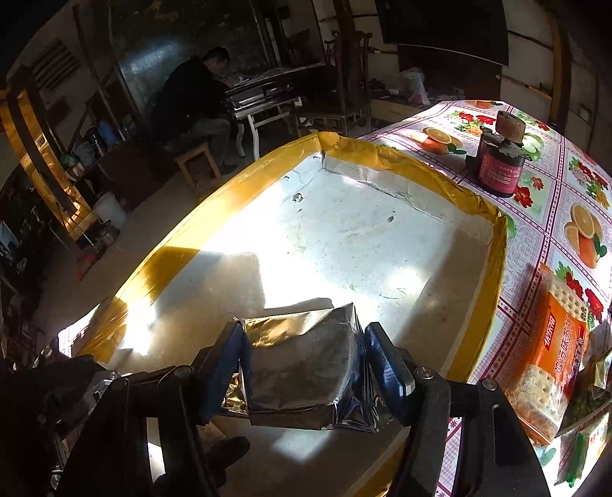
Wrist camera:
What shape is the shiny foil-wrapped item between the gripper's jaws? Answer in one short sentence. It is roughly a rectangular block.
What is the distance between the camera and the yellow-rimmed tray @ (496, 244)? 5 inches
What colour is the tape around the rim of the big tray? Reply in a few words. Golden yellow.
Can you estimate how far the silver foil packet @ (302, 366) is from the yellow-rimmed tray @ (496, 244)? 6 inches
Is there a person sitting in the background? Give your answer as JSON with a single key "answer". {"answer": "yes"}
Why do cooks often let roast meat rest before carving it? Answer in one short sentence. Resting helps the meat keep its juices when it is cut.
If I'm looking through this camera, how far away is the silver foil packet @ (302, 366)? 4 inches
